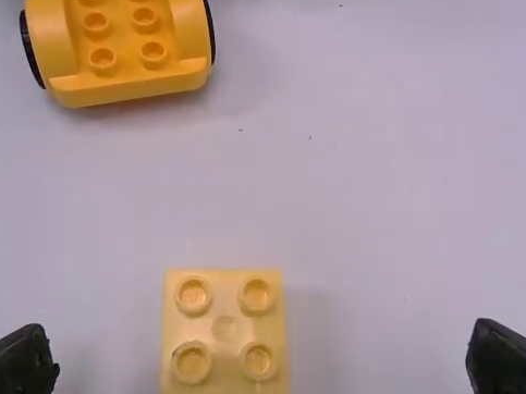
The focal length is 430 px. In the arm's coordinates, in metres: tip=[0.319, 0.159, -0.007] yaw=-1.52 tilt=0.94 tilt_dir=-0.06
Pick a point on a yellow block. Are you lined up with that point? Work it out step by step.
Yellow block: pixel (224, 360)
Where the gripper would land if lowered straight down: (254, 351)
Error right in the image ~ -0.007 m
Error up in the image ~ -0.002 m
Image right, in the arm's axes = (cos(yaw), sin(yaw)) = (cos(-1.52), sin(-1.52)) = (0.051, -0.999)
Image up, in the arm's axes = (-sin(yaw), cos(yaw)) = (0.999, 0.051)
Move = error right * image right + error up * image up = -0.007 * (0.051, -0.999) + (-0.002) * (0.999, 0.051) = (-0.002, 0.007) m
Target = tip + move = (0.319, 0.159) + (-0.002, 0.007) = (0.317, 0.166) m
Distance to move = sqrt((-0.002)**2 + 0.007**2) = 0.007 m
Lined up (within 0.02 m)? 0.007 < 0.02, so yes
